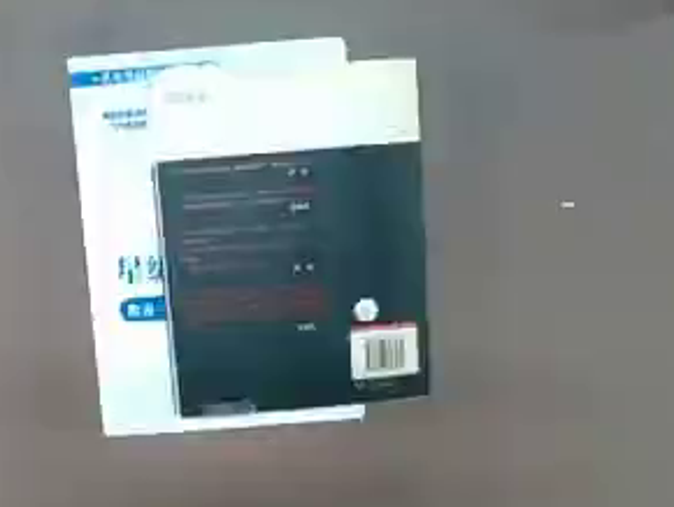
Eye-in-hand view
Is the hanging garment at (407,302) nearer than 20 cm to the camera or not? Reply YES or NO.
This photo doesn't show any hanging garment.
